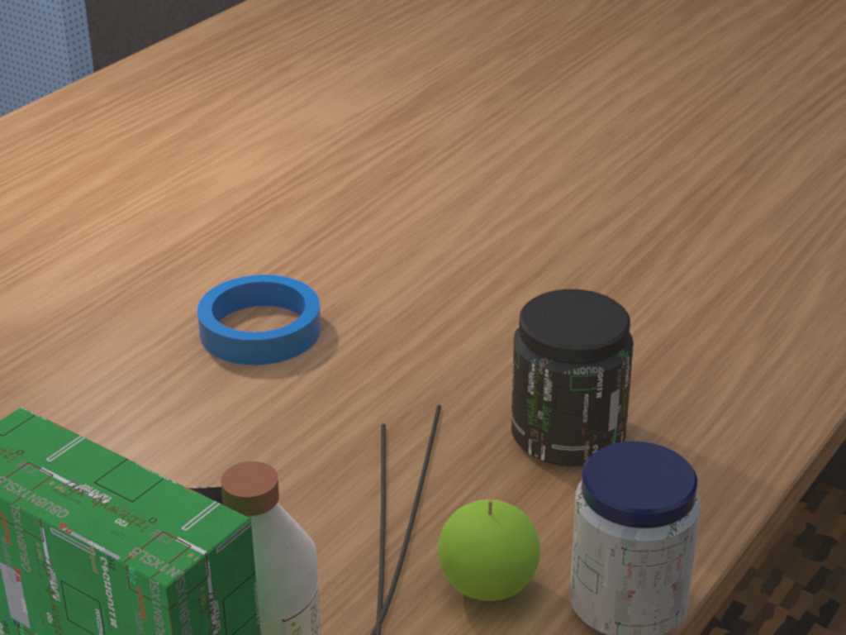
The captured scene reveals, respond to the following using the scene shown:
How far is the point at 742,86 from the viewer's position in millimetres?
1656

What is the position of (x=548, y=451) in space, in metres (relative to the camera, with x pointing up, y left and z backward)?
(-0.096, -0.090, -1.095)

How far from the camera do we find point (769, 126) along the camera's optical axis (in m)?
1.573

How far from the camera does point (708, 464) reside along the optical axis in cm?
110.6

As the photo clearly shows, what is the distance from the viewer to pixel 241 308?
1284 mm

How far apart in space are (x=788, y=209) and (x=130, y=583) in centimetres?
89.2

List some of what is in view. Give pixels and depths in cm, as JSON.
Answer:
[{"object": "jar", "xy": [634, 539], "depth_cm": 90.7}]

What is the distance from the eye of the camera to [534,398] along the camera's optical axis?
107.8 centimetres

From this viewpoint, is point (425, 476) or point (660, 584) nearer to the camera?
point (660, 584)

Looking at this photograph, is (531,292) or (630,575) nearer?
(630,575)

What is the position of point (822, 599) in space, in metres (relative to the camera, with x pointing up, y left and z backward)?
(-0.417, -0.592, -2.274)

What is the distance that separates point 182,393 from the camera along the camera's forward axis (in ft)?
3.883

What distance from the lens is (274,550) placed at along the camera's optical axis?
31.97 inches

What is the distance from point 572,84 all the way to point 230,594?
1.040 meters

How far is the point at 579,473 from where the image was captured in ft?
3.601

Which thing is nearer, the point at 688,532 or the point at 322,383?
the point at 688,532

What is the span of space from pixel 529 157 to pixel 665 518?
2.209 ft

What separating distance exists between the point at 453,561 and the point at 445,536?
0.72 inches
